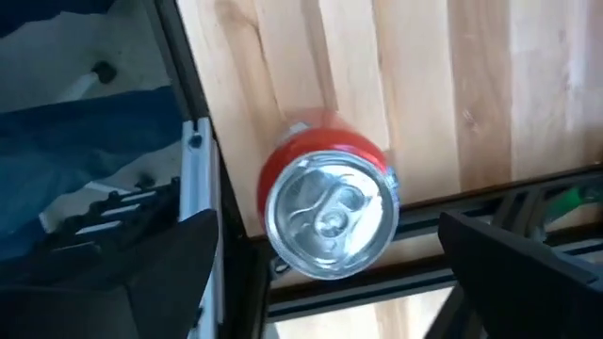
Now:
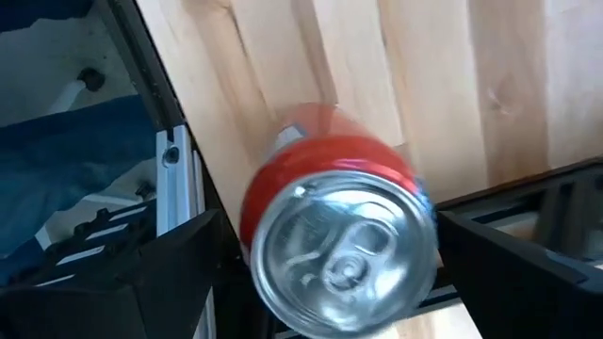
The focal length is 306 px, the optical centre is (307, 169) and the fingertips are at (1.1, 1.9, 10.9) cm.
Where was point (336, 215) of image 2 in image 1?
[328, 181]
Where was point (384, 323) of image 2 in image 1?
[358, 269]
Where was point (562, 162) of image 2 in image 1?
[523, 175]
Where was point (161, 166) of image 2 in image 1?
[186, 150]
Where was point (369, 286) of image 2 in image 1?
[348, 236]
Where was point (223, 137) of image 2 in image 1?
[240, 130]
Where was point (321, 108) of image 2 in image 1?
[324, 111]
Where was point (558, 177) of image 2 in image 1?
[517, 187]
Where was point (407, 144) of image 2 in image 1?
[393, 150]
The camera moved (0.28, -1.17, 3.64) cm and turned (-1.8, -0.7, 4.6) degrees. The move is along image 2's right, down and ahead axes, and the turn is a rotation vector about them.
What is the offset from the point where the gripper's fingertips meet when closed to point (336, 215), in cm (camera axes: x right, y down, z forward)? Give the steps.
Same point in image 1: (328, 181)
Lens distortion: small
With the camera's turn undone = (328, 181) rotated by (1.8, 0.7, -4.6) degrees = (332, 170)
Parallax in y = 170 - 215 = -45 px
Pixels from centre = 170 - 169 = 1 px
Depth = (focal length * move down - pixels from centre * move ahead) / parallax = (306 * (-1.17) - 1 * 3.64) / (-45) = (-358.02 - 3.64) / (-45) = -361.66 / (-45) = 8.0 cm
Right of the camera = (x - centre x) * depth / focal length = (336 - 307) * 8.0 / 306 = 0.8 cm
Down from the camera = (y - centre y) * depth / focal length = (215 - 169) * 8.0 / 306 = 1.2 cm
From the fingertips = (right, down, depth) - fingertips = (0.8, 1.2, 8.0) - (1.1, 1.9, 10.9) = (-0.3, -0.7, -2.9) cm
Would closing now pinch that exact spot? maybe
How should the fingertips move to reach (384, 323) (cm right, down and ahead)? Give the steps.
Same point in image 1: (358, 269)
Lens distortion: small
With the camera's turn undone = (358, 269) rotated by (1.8, 0.7, -4.6) degrees = (369, 254)
Parallax in y = 254 - 323 = -69 px
Pixels from centre = 254 - 169 = 85 px
Depth = (focal length * move down - pixels from centre * move ahead) / parallax = (306 * (-1.17) - 85 * 3.64) / (-69) = (-358.02 - 309.4) / (-69) = -667.42 / (-69) = 9.7 cm
Right of the camera = (x - centre x) * depth / focal length = (384 - 307) * 9.7 / 306 = 2.4 cm
Down from the camera = (y - centre y) * depth / focal length = (323 - 169) * 9.7 / 306 = 4.9 cm
From the fingertips = (right, down, depth) - fingertips = (2.4, 4.9, 9.7) - (1.1, 1.9, 10.9) = (1.3, 3.0, -1.2) cm
Would closing now pinch that exact spot? no
